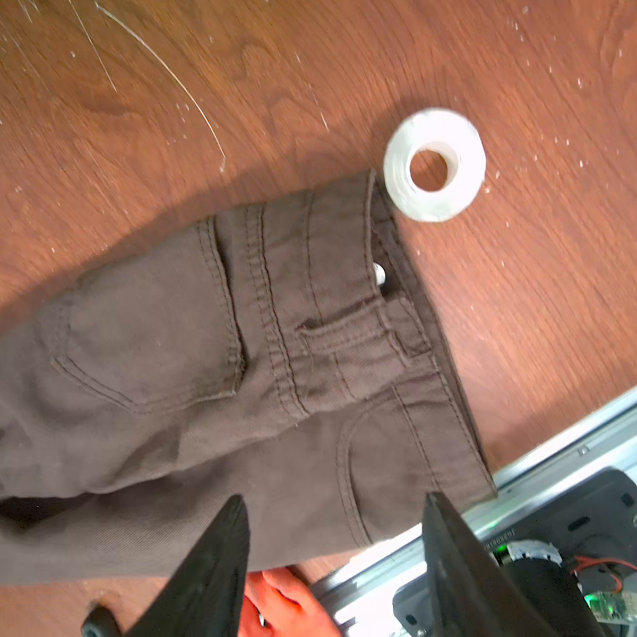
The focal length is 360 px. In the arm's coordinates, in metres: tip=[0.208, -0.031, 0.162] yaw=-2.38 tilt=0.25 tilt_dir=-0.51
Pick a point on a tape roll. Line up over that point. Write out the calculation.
Tape roll: at (433, 165)
Going straight down, the gripper lands at: (360, 364)
Offset right in the image ≈ 0.041 m
Offset up in the image ≈ 0.106 m
Image right, in the arm's axes = (cos(yaw), sin(yaw)) = (cos(-2.38), sin(-2.38)) = (-0.724, -0.690)
Image up, in the arm's axes = (-sin(yaw), cos(yaw)) = (0.690, -0.724)
Move = offset right * image right + offset up * image up = 0.041 * (-0.724, -0.690) + 0.106 * (0.690, -0.724) = (0.043, -0.105) m
New position = tip + move = (0.208, -0.031) + (0.043, -0.105) = (0.251, -0.136) m
Distance to move = sqrt(0.043^2 + (-0.105)^2) = 0.113 m
Lined up before moving (within 0.02 m)? 0.113 >= 0.02, so no
